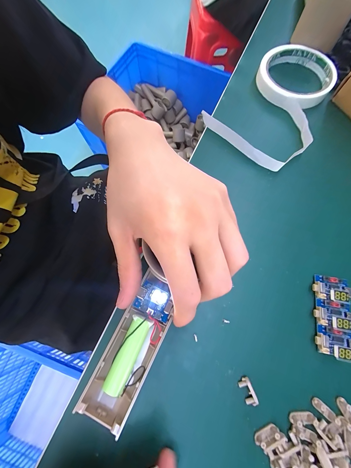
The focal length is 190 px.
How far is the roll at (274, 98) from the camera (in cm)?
23.3
